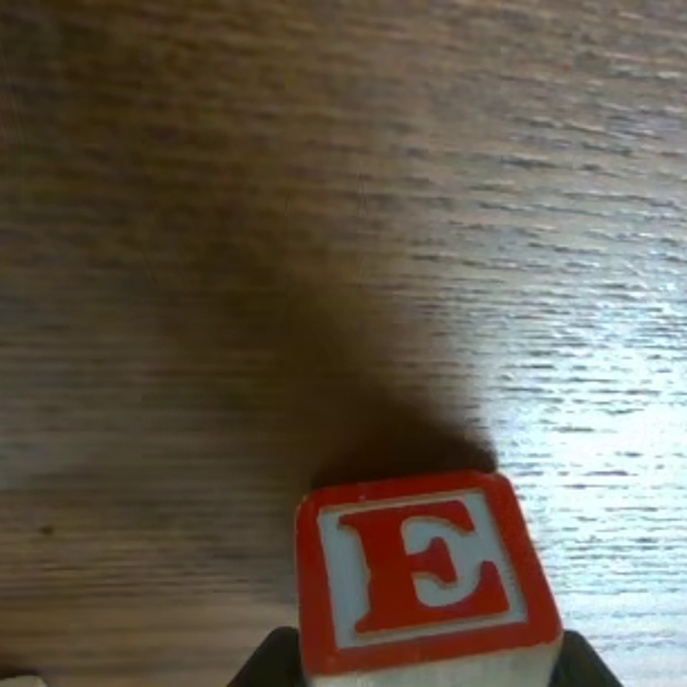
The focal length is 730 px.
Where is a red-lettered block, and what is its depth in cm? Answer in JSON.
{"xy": [432, 631], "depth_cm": 8.1}
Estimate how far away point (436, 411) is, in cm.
9.7
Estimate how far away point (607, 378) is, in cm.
9.9
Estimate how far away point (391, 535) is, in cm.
9.0
